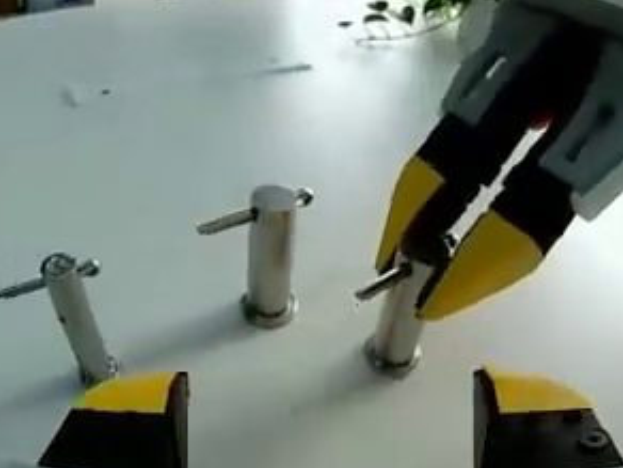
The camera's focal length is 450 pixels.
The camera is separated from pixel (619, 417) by 167 millimeters.
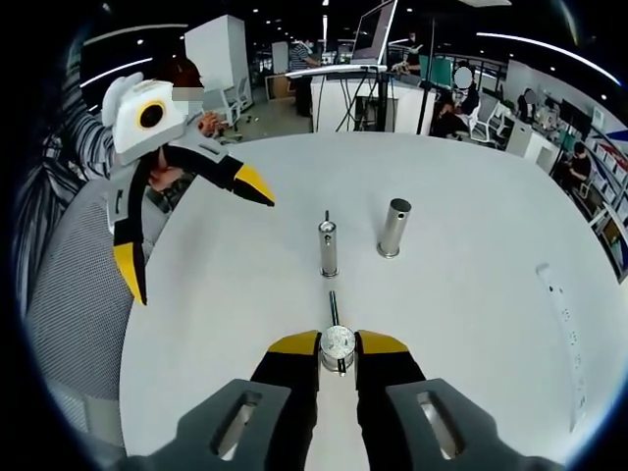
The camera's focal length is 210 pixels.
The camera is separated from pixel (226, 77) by 2437 millimeters.
